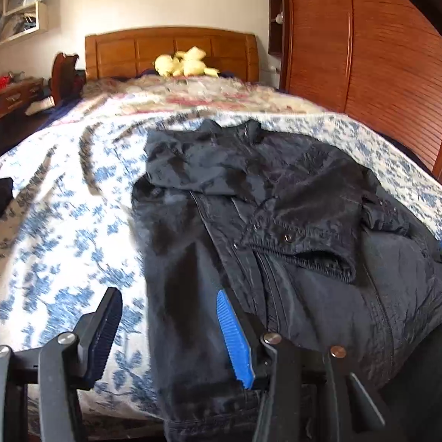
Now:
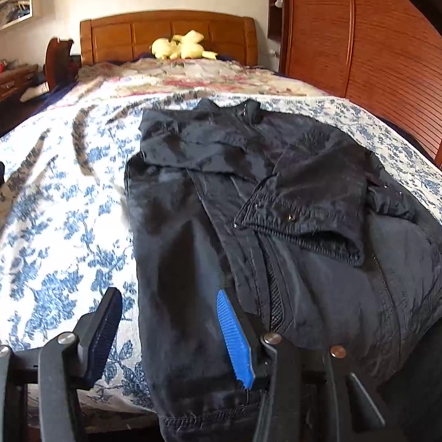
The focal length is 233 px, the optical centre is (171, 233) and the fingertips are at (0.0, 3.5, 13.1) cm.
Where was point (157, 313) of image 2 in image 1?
[164, 325]
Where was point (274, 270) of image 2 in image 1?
[271, 288]
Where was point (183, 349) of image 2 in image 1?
[187, 357]
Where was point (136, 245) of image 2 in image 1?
[144, 266]
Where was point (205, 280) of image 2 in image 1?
[207, 296]
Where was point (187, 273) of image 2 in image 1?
[191, 291]
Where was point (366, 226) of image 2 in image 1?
[360, 243]
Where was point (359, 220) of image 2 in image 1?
[353, 238]
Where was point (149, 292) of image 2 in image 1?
[157, 308]
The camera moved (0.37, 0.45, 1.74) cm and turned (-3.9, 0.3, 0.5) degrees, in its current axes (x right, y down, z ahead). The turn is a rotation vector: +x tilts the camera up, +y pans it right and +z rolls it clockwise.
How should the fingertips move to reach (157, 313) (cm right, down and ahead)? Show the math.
In image 1: (164, 325)
Lens distortion: small
Without the rotation = (164, 325) rotated by (3.9, -0.3, -0.5) degrees = (164, 307)
Shift in x = 164 − 157 = 7 px, too small to triangulate
Depth ≈ 14.6 cm
Right of the camera ≈ -0.9 cm
Down from the camera ≈ 5.2 cm
From the fingertips = (right, down, depth) − fingertips = (-0.9, 5.2, 14.6) − (0.0, 3.5, 13.1) = (-0.9, 1.7, 1.5) cm
Would the fingertips close on that exact spot? no
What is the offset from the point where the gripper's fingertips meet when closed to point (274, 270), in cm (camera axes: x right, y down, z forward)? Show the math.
In image 1: (271, 288)
Lens distortion: too large to triangulate
Depth ≈ 17.3 cm
Right of the camera ≈ 8.3 cm
Down from the camera ≈ 3.0 cm
From the fingertips = (right, down, depth) − fingertips = (8.3, 3.0, 17.3) − (0.0, 3.5, 13.1) = (8.3, -0.5, 4.2) cm
Would the fingertips close on that exact spot? no
